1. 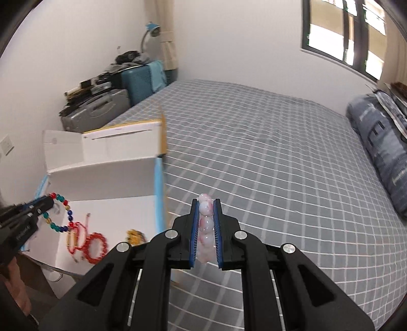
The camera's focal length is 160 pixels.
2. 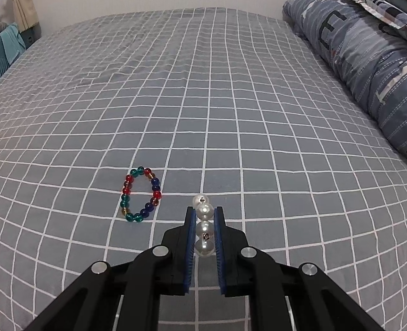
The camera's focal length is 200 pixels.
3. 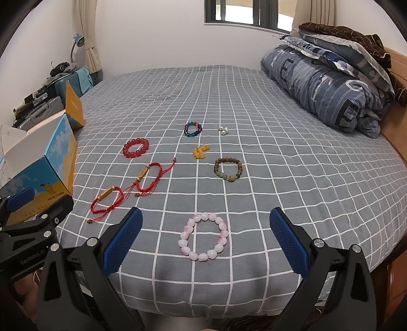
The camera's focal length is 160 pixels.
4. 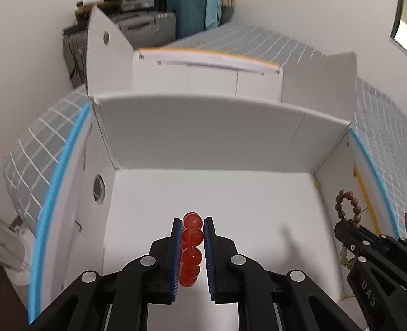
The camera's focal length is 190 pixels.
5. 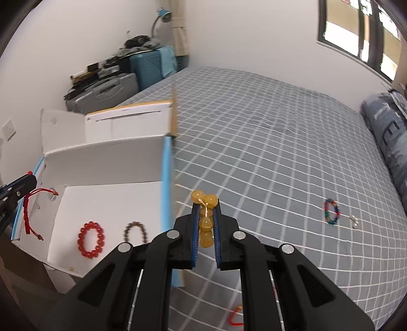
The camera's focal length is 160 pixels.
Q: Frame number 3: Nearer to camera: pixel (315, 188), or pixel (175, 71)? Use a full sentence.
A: Between pixel (315, 188) and pixel (175, 71), the one more in the foreground is pixel (315, 188).
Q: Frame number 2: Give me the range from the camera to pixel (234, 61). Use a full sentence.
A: The picture puts pixel (234, 61) at a depth of 19.6 inches.
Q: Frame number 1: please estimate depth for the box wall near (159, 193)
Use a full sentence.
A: The estimated depth of the box wall near (159, 193) from the camera is 9.6 inches.
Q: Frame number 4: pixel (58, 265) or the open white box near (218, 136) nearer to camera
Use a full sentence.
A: Measured from the camera, the closer of pixel (58, 265) and the open white box near (218, 136) is pixel (58, 265).
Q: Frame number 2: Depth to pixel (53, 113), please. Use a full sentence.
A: Looking through the camera, pixel (53, 113) is about 13.2 inches away.
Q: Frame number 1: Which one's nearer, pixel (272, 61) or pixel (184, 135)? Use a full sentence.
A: Of pixel (272, 61) and pixel (184, 135), the one in front from the camera's view is pixel (184, 135).
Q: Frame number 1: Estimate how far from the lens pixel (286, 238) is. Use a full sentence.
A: The depth of pixel (286, 238) is 11.4 inches.
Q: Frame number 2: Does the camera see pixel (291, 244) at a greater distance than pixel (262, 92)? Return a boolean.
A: false
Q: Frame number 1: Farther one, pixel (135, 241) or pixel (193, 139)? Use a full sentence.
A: Between pixel (135, 241) and pixel (193, 139), the object deeper in the scene is pixel (193, 139).
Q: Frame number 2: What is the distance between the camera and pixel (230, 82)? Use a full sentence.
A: The estimated depth of pixel (230, 82) from the camera is 16.7 inches.
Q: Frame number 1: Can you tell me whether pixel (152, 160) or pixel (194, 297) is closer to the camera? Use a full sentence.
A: From the camera's viewpoint, the closer of pixel (152, 160) and pixel (194, 297) is pixel (194, 297).
